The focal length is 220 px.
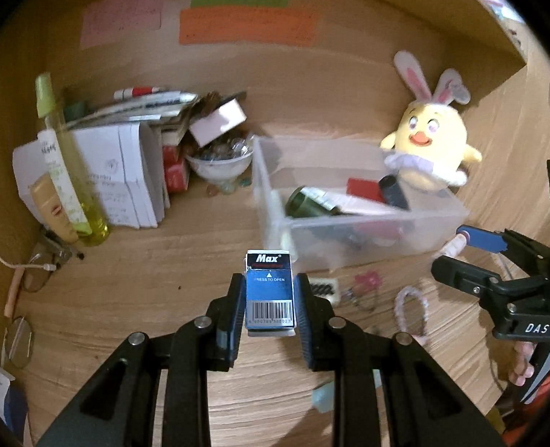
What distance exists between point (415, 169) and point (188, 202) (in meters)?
0.36

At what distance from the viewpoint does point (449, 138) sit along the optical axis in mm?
278

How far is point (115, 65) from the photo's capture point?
0.21 metres

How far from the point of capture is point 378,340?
6.9 centimetres

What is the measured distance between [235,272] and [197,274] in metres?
0.04

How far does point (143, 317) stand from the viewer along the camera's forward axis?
168mm

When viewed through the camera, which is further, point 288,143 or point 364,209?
point 288,143

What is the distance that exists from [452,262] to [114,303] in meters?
0.29

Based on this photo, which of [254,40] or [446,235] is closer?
[446,235]

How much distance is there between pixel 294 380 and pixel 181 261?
0.531 ft

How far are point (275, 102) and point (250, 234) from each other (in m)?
0.23

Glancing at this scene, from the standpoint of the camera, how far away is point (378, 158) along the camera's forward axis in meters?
0.32

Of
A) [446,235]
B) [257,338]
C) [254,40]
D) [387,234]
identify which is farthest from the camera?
[254,40]

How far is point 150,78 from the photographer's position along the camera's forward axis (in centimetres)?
25.1

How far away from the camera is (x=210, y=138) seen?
0.28 m

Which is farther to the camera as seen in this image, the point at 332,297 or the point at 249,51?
the point at 249,51

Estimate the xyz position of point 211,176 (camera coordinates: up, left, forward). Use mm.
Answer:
(65, 88, 297)

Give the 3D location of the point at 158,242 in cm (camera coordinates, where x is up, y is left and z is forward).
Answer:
(-2.2, 13.8, 23.6)

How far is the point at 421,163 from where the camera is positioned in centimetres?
30.3

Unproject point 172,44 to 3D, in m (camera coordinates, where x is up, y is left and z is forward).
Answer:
(0.269, 0.152, 0.226)

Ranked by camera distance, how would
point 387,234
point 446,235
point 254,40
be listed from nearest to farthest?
point 387,234, point 446,235, point 254,40

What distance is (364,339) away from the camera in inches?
2.54

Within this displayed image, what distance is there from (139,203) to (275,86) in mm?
272
